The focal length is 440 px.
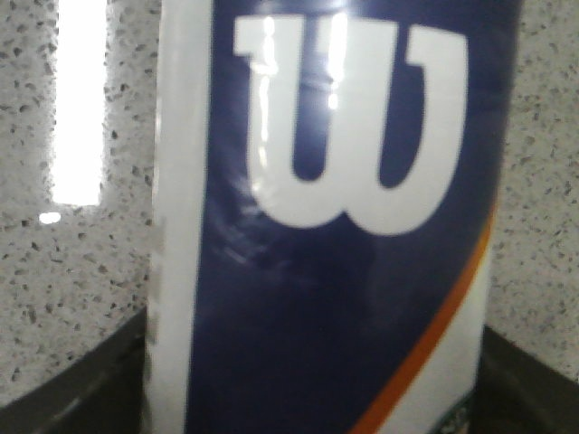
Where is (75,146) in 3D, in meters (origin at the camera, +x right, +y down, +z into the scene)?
(-0.058, -0.017, 0.124)

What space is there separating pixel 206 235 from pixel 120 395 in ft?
0.100

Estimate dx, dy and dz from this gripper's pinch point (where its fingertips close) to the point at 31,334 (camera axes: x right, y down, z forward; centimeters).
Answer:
(-7.6, 0.4, 1.2)

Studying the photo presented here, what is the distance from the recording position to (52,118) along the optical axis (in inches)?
4.80

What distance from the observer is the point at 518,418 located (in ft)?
0.206

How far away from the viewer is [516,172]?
0.505 ft

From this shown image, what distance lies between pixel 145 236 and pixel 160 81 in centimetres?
7.3

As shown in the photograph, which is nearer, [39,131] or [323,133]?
[323,133]

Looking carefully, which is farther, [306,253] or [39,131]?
[39,131]

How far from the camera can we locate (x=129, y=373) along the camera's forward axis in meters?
0.076

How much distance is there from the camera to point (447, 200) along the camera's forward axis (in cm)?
6.6

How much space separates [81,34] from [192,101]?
0.077m

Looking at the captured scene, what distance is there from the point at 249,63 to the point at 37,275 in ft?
0.325

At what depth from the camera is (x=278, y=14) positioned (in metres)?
0.062

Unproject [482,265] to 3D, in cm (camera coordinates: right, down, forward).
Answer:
(3.0, 0.9, 7.0)

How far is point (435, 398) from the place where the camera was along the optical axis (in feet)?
0.229

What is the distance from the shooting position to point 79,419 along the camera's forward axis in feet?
0.210

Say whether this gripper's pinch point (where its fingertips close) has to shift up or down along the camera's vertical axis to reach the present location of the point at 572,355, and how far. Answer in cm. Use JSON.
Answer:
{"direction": "down", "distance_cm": 2.5}

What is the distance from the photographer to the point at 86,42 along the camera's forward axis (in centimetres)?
12.1

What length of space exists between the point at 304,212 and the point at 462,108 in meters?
0.028

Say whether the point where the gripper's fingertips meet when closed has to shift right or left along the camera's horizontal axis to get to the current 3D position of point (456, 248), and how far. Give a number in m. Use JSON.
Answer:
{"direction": "right", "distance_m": 0.022}

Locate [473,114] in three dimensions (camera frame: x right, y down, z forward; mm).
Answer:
(29, -14, 68)

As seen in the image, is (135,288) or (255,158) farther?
(135,288)

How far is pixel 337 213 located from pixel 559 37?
13.4 centimetres

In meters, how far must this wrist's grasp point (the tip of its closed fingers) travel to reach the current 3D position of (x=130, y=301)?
0.052
